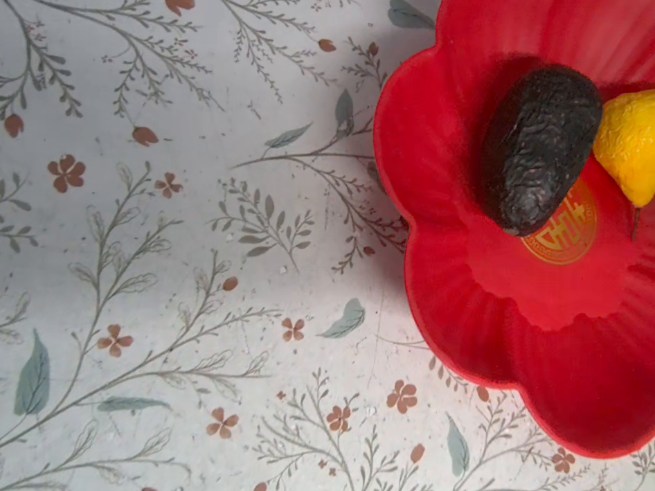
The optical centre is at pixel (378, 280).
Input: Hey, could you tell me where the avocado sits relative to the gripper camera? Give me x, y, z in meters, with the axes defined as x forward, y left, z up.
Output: (0.237, -0.085, 0.081)
